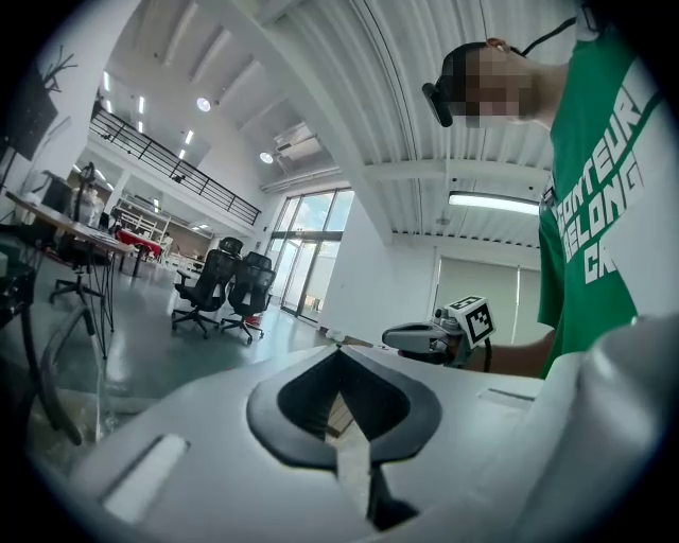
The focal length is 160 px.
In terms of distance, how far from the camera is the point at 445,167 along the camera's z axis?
1.370 m

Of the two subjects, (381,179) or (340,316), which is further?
(340,316)

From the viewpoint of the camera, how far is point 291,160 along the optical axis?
5347 millimetres

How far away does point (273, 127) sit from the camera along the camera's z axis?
433.1 centimetres

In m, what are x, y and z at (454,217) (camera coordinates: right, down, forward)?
(1.939, -0.860, 2.285)

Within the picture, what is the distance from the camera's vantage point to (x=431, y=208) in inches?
90.25

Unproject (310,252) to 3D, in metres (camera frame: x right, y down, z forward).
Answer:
(-0.906, -0.526, 5.098)

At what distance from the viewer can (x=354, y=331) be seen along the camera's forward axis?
11.105 ft

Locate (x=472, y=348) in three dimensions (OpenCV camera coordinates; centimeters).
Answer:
(21.5, 12.7, 19.9)

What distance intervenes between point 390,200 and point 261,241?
5345 mm

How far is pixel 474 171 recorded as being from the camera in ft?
4.048

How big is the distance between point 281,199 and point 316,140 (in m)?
3.016

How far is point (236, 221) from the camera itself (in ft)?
18.822

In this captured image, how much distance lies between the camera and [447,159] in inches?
46.77

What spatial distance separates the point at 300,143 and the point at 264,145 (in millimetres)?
2329

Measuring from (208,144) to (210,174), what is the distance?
3.894 feet

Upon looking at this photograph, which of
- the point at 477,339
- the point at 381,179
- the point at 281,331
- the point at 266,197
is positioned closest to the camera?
the point at 477,339

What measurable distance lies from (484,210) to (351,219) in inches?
121.21

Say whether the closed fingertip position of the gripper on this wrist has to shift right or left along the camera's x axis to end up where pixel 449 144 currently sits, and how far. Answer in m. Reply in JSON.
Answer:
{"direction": "right", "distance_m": 0.974}

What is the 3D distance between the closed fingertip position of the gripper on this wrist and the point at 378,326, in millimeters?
3382

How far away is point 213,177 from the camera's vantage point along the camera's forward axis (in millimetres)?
4639

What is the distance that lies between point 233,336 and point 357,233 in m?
3.420

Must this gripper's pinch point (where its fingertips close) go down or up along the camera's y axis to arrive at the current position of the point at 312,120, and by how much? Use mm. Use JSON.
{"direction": "up", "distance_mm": 1442}

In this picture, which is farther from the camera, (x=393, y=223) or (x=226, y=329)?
(x=393, y=223)

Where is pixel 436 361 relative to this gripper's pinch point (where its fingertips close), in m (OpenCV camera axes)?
(0.160, 0.105, 0.120)

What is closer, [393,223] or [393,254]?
[393,223]

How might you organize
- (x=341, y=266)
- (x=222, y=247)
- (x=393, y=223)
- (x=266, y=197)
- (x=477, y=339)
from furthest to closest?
(x=266, y=197)
(x=341, y=266)
(x=393, y=223)
(x=222, y=247)
(x=477, y=339)
